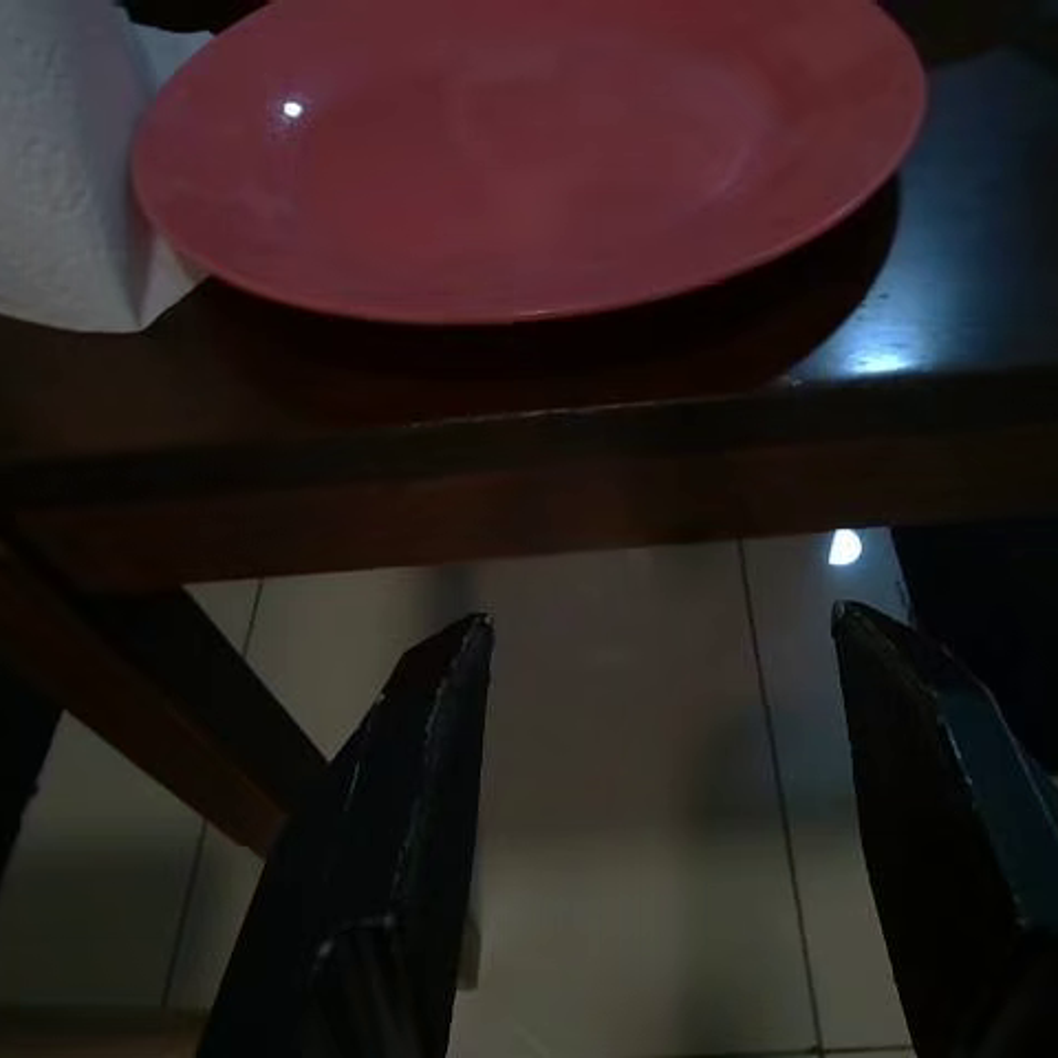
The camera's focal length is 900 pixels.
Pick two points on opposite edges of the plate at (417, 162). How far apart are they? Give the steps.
True size ≈ 19.0 cm
Edge pixels: (133, 162), (898, 162)
Size in the image = 898 - 133 = 765 px
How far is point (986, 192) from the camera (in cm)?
23.2
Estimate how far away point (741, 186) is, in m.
0.241
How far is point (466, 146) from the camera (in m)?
0.271
